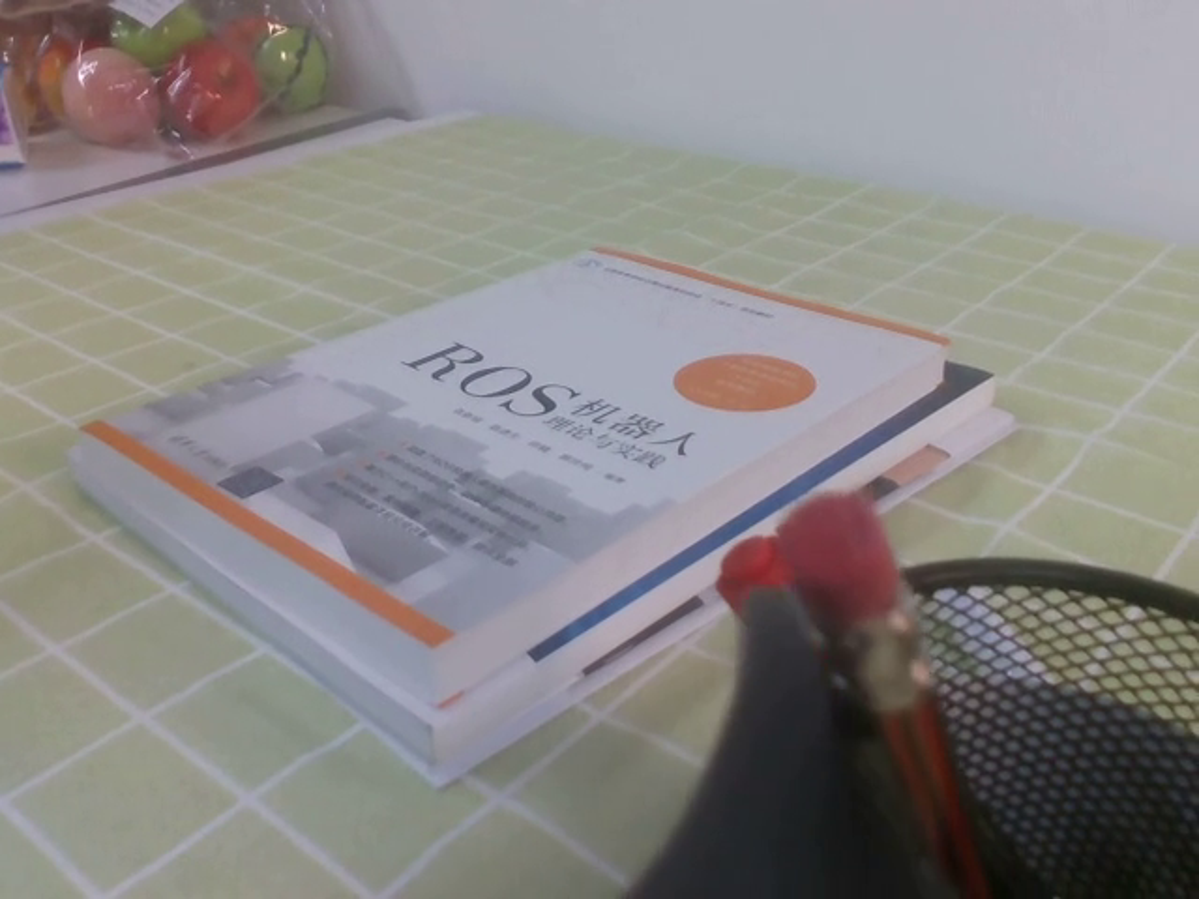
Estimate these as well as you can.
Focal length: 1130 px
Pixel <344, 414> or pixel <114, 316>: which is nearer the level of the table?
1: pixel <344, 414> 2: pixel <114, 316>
2
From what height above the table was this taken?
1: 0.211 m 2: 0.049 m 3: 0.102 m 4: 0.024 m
1
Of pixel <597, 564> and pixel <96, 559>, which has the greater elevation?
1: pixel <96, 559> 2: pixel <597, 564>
2
